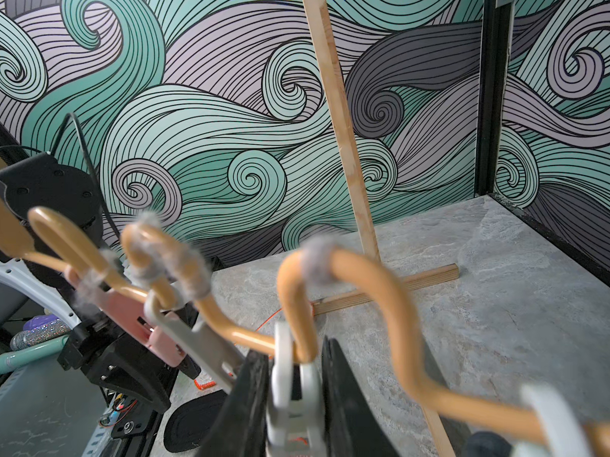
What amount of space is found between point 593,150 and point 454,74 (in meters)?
0.260

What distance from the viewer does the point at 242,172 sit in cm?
62.2

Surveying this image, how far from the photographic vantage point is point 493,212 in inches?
22.76

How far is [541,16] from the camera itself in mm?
427

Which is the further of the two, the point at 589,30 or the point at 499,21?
the point at 499,21

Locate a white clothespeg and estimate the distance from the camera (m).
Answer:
[311, 387], 0.076 m

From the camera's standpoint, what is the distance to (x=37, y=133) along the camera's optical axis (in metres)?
0.551

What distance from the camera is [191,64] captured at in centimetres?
50.5

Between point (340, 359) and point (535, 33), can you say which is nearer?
point (340, 359)

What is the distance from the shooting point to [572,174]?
1.467 feet

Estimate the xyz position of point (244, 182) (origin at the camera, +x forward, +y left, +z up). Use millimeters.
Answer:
(634, 152, 108)

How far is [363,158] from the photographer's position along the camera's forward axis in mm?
619

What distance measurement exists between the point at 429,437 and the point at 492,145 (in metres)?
0.556

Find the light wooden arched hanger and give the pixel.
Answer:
(293, 300)

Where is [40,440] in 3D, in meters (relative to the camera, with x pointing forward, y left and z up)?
(0.465, 0.505, -0.377)

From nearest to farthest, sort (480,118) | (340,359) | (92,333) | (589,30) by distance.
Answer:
(340,359)
(92,333)
(589,30)
(480,118)

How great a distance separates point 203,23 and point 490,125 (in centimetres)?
62.1

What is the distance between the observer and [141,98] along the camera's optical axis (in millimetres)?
530

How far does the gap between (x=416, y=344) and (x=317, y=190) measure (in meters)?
0.594
